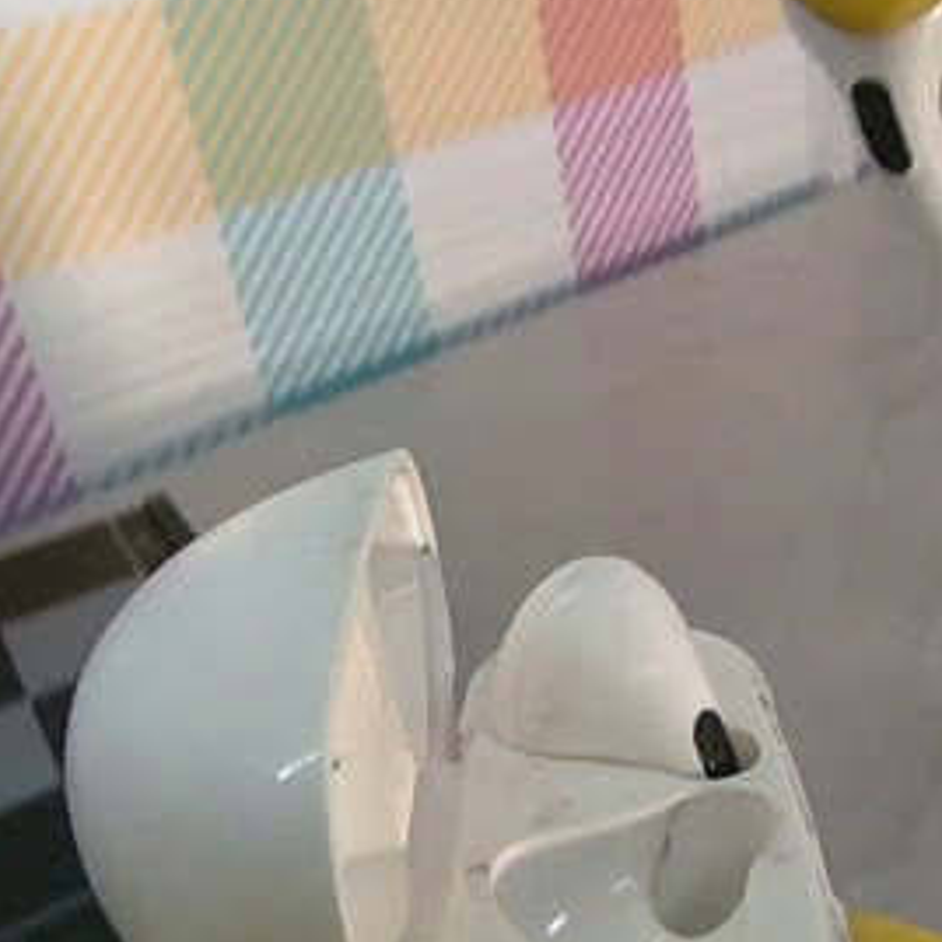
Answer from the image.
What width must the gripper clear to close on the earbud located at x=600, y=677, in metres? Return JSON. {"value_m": 0.013}
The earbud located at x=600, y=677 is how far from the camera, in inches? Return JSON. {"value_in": 3.2}
